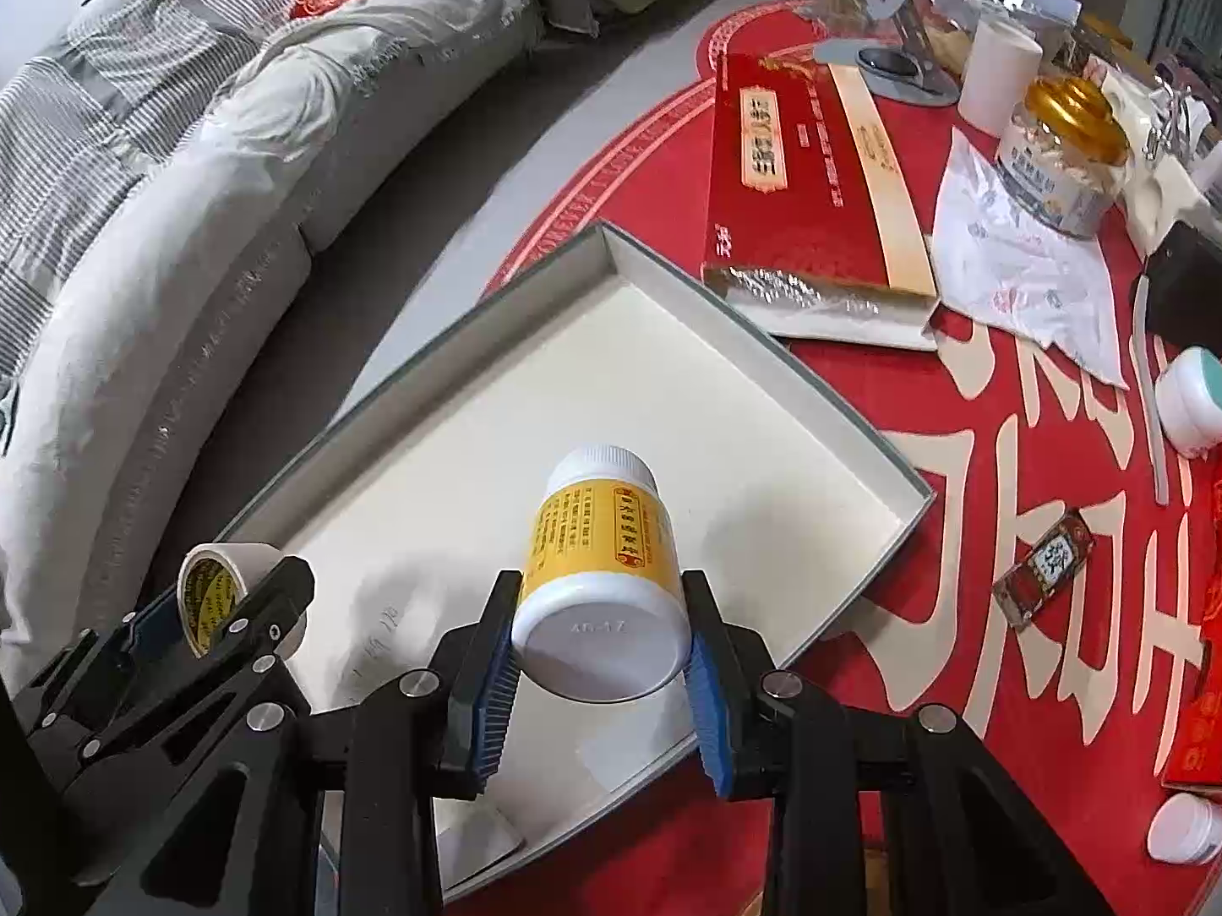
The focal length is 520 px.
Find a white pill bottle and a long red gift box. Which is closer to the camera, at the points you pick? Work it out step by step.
White pill bottle: at (601, 559), depth ≈ 9.4 cm
Long red gift box: at (799, 170), depth ≈ 26.3 cm
Comparison: 9.4 < 26.3
Closer to the camera: white pill bottle
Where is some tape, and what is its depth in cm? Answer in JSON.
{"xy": [212, 589], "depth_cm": 15.6}
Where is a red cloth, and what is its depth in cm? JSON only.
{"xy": [976, 635], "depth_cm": 17.4}
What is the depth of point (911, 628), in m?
0.182
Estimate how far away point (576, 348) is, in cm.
26.0
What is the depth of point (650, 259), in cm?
24.0
